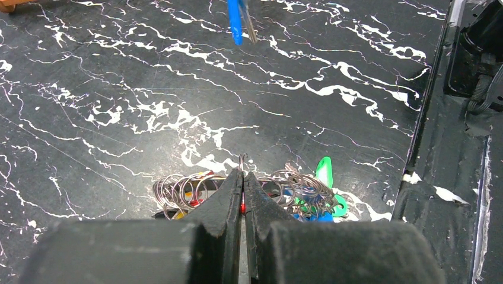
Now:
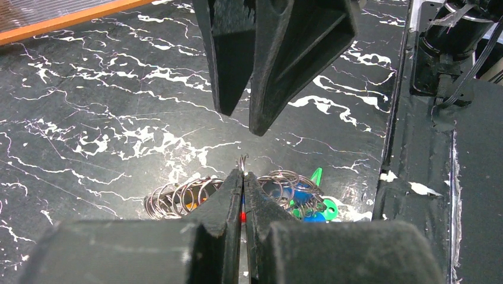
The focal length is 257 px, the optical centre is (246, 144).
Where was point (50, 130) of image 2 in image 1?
[63, 96]
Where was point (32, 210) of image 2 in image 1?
[41, 176]
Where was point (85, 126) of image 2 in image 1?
[99, 95]
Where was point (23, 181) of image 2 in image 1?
[33, 146]
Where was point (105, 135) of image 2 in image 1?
[119, 107]
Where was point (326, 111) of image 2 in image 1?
[352, 103]
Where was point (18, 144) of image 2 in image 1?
[30, 107]
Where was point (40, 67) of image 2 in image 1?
[57, 30]
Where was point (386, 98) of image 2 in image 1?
[417, 95]
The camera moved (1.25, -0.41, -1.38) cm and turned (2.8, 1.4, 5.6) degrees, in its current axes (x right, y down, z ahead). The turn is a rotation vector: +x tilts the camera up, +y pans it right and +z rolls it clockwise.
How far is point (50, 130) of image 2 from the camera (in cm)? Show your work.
Same point in image 1: (63, 96)
Lens distortion: small
Corrected for the turn = (63, 96) rotated by (-2.8, -1.4, -5.6) degrees = (51, 127)
Parallax in y = 127 - 130 = -3 px, too small to triangulate
Depth ≈ 32.9 cm
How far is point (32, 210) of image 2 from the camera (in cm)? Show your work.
Same point in image 1: (41, 176)
Lens distortion: small
Corrected for the turn = (41, 176) rotated by (-2.8, -1.4, -5.6) degrees = (33, 210)
Parallax in x = 33 - 32 = 1 px, too small to triangulate
Depth ≈ 27.6 cm
